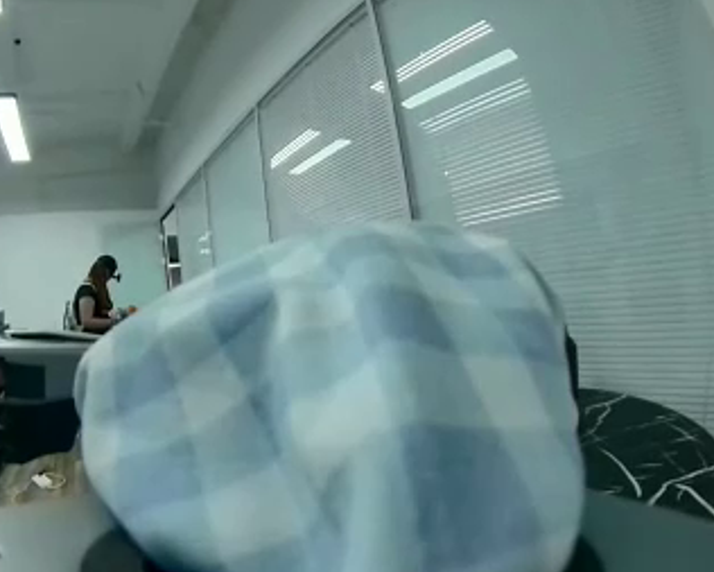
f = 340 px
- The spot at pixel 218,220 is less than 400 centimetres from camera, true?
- Yes
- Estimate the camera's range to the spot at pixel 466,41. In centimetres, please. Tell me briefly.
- In camera coordinates, the spot at pixel 466,41 has a depth of 103.4 centimetres.
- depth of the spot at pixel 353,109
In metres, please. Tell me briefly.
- The spot at pixel 353,109 appears at a camera distance of 1.469 metres.
